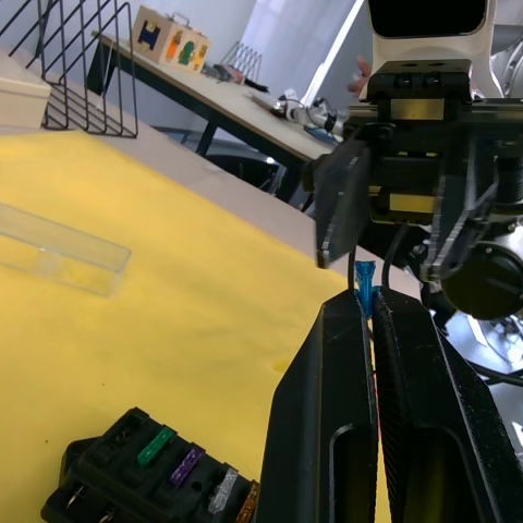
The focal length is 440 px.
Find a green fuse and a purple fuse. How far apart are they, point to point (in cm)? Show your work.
Green fuse: pixel (150, 451), depth ~ 17.5 cm
Purple fuse: pixel (194, 457), depth ~ 18.3 cm
Offset across the image ~ 1.6 cm
Depth offset = 18.3 - 17.5 = 0.8 cm
Distance = sqrt(offset across the image**2 + depth offset**2) = sqrt(1.6**2 + 0.8**2) = 1.8 cm
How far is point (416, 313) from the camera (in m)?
0.083
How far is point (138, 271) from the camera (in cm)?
33.4
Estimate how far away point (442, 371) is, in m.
0.068
